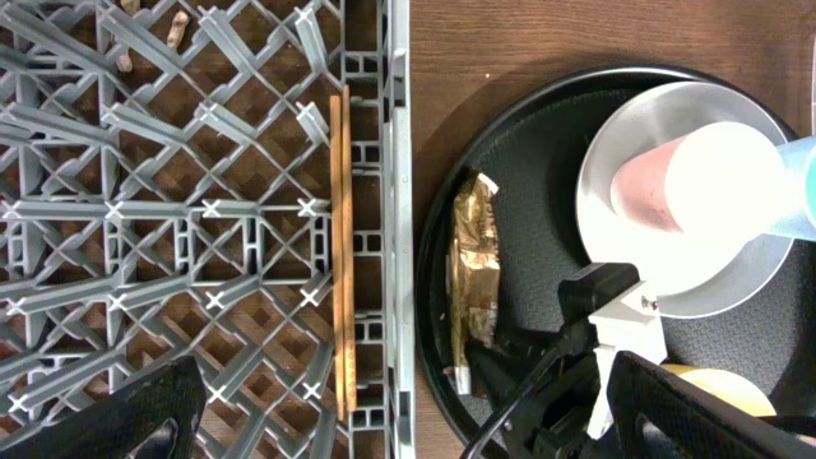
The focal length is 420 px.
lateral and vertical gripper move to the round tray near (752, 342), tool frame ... 0.299 metres to the right, then 0.171 metres down
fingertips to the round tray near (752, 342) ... 0.401 metres
